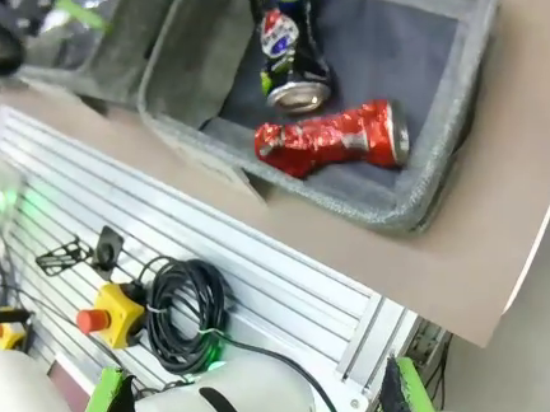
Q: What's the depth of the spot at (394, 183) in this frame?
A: It's roughly 38.2cm from the lens.
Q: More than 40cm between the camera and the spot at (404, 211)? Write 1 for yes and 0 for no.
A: 0
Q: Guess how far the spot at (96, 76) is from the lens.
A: Approximately 44.3cm.
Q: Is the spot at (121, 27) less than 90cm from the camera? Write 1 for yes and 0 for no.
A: 1
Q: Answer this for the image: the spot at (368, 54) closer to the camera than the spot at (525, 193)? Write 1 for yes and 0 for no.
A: 0
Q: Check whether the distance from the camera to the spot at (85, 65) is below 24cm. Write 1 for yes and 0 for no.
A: 0
